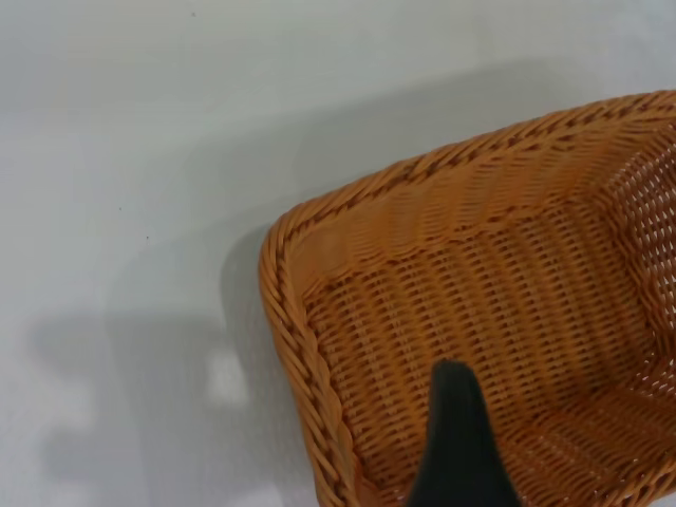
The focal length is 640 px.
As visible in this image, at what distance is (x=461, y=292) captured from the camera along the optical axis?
40.9 cm

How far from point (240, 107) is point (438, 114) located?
0.440 feet

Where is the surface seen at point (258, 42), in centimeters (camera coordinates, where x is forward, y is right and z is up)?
(41.0, -5.5, 13.8)

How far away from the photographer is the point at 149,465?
0.352 meters

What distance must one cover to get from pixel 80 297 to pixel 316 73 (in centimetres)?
19.9

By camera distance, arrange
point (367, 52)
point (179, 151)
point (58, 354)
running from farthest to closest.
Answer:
point (367, 52) → point (179, 151) → point (58, 354)

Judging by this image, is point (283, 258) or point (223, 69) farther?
point (223, 69)

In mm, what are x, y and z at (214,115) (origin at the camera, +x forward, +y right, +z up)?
(394, -79, 88)

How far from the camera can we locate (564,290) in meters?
0.428

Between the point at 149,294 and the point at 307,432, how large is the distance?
136 mm

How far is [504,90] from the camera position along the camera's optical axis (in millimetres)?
458

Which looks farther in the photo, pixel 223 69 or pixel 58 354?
pixel 223 69

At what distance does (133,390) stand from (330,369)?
0.109 meters

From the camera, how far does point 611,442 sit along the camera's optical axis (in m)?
0.119

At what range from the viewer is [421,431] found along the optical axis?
0.384 m

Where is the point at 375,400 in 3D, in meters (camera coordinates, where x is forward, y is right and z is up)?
(0.380, 0.018, -0.082)

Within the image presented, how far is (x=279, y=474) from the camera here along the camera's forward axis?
0.370 metres

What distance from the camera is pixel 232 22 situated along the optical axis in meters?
0.408

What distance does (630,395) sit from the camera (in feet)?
0.368

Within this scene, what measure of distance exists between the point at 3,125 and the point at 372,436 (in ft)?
0.885

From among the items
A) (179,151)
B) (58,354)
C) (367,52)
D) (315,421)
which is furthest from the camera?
(367,52)

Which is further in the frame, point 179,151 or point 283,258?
point 179,151

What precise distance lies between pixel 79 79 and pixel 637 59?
15.66 inches
